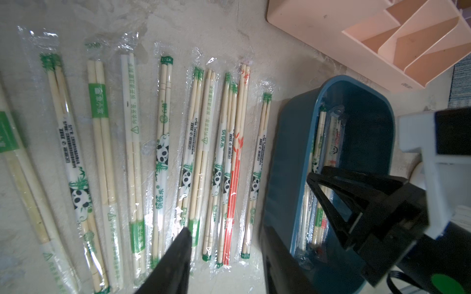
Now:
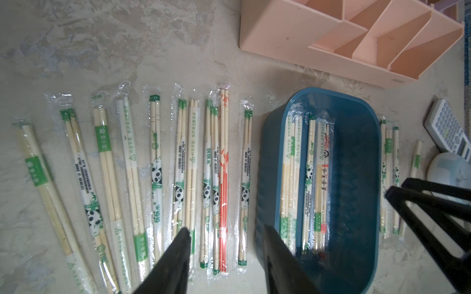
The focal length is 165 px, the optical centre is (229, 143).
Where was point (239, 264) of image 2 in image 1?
[242, 257]
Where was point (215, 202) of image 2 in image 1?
[225, 190]
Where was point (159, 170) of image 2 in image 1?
[166, 148]
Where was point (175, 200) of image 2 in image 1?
[181, 185]
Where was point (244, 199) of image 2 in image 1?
[254, 189]
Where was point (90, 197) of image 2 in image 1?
[77, 173]
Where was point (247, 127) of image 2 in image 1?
[265, 112]
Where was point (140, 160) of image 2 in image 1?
[144, 133]
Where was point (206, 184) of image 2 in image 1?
[217, 170]
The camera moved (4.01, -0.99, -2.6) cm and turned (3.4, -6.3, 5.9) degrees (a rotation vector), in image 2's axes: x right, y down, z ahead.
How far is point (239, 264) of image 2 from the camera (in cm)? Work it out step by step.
Match in image 1: (242, 257)
Lens distortion: small, but non-square pixels can throw off triangulation
Estimated depth ≈ 22.5 cm
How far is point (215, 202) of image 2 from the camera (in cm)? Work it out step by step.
Match in image 1: (225, 190)
Lens distortion: small
Corrected for the turn = (225, 190) rotated by (-3.4, 6.3, -5.9) degrees = (249, 200)
Shift in x = 249 - 215 = 34 px
Pixels from centre = 249 - 229 = 20 px
Depth = (focal length · move right - pixels from centre · move ahead) / shift = (165 · 4.01 - 20 · (-2.6)) / 34 = (661.65 - (-52)) / 34 = 713.65 / 34 = 21.0 cm
